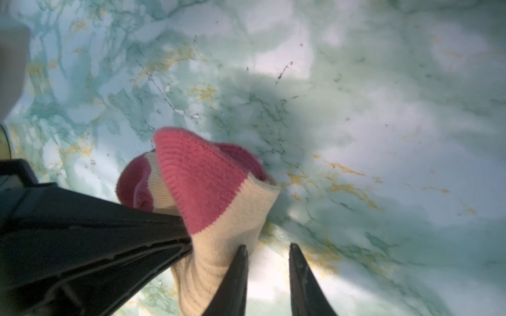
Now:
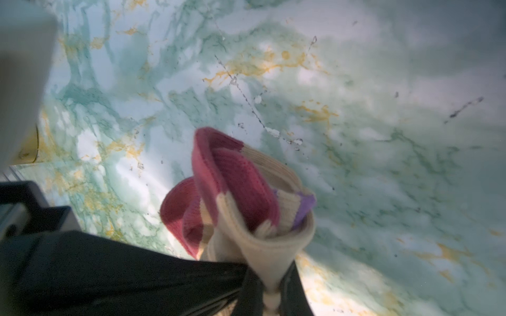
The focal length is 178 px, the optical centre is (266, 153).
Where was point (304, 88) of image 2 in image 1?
[194, 74]
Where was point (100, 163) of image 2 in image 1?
[62, 168]
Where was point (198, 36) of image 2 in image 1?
[123, 47]
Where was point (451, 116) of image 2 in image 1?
[278, 78]
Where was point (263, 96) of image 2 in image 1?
[170, 86]
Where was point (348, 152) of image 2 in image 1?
[226, 117]
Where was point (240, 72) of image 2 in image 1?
[153, 70]
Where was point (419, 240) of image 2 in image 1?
[277, 174]
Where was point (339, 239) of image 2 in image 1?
hidden
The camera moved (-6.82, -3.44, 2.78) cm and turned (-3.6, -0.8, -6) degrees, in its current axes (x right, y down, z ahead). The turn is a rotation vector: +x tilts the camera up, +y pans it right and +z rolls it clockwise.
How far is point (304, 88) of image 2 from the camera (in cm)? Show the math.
Same point in image 1: (194, 74)
Lens distortion: small
Without the rotation = (194, 74) rotated by (3.6, 0.8, 6) degrees = (204, 53)
Disparity in x = 204 - 304 = -100 px
Pixels from centre = 204 - 266 = -62 px
Depth = (focal length · move right - pixels from centre · move ahead) / disparity = (178 · (-6.82) - (-62) · 2.78) / (-100) = (-1213.96 - (-172.36)) / (-100) = -1041.6 / (-100) = 10.4 cm
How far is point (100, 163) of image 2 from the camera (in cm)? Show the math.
Same point in image 1: (62, 168)
Lens distortion: small
Without the rotation = (62, 168) rotated by (3.6, 0.8, 6) degrees = (68, 136)
Disparity in x = 68 - 100 = -32 px
Pixels from centre = 68 - 266 = -198 px
Depth = (focal length · move right - pixels from centre · move ahead) / disparity = (178 · (-6.82) - (-198) · 2.78) / (-32) = (-1213.96 - (-550.44)) / (-32) = -663.52 / (-32) = 20.7 cm
